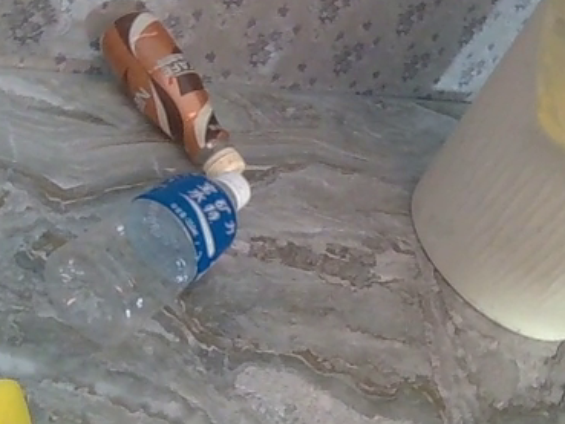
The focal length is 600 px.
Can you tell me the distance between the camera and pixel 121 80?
51.5 cm

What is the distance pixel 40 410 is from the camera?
334 millimetres

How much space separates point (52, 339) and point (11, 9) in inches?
11.04

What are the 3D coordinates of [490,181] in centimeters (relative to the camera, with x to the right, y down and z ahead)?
(17.6, -2.6, 49.9)

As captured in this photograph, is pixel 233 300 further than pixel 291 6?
No

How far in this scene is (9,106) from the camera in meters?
0.47

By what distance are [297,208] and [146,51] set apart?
0.18 metres

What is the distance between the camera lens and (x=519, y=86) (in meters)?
0.47

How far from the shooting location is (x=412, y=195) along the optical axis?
622mm

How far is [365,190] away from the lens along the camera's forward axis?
595 mm

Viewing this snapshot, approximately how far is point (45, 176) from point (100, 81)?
0.13m

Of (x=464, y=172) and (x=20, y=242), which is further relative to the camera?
(x=464, y=172)

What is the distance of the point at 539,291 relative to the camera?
50.2cm

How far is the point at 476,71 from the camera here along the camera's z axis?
831mm

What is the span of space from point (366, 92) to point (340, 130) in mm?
138

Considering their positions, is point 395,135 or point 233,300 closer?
point 233,300

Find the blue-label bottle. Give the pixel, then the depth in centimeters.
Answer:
(155, 257), 36.3 centimeters

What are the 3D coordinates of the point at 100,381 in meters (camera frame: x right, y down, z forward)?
(-0.106, 0.099, 0.358)
